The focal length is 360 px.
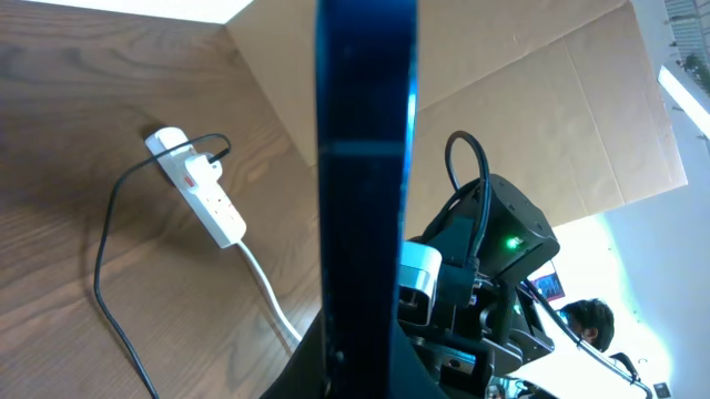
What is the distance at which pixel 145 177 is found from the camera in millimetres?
511

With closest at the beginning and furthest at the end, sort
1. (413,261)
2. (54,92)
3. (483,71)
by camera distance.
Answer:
(413,261) < (54,92) < (483,71)

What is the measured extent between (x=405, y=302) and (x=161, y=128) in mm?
554

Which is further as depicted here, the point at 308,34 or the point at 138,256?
the point at 308,34

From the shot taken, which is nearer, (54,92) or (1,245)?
(1,245)

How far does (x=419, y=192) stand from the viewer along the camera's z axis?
92.8 cm

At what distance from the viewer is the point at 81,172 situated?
16.99 inches

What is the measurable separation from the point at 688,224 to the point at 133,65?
3980 millimetres

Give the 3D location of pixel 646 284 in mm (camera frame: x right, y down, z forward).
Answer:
(2605, 763, 3223)

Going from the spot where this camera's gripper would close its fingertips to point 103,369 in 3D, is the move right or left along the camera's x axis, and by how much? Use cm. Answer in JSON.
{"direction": "left", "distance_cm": 26.4}

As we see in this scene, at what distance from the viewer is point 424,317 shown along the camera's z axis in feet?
0.564

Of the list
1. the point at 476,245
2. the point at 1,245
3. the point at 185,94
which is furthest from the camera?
the point at 185,94

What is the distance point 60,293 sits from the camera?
14.35 inches

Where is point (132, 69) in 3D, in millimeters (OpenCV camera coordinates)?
(-359, -209, 569)

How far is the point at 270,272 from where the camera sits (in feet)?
2.188

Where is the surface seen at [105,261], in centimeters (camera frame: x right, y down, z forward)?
(-29.4, 7.1, 41.7)

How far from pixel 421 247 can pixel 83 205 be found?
43.4 cm

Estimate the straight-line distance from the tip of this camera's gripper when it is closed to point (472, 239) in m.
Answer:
0.137

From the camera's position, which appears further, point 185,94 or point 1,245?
point 185,94

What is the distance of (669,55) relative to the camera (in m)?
2.959

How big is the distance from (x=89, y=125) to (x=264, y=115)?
1.480 ft

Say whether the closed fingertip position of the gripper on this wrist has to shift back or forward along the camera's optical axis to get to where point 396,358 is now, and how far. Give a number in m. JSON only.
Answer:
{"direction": "back", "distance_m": 0.030}

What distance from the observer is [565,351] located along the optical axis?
0.333m

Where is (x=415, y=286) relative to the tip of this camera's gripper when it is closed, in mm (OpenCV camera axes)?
(26, 3, 59)

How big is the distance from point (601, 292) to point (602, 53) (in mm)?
3385

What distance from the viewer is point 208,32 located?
0.808 m

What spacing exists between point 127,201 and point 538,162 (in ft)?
2.623
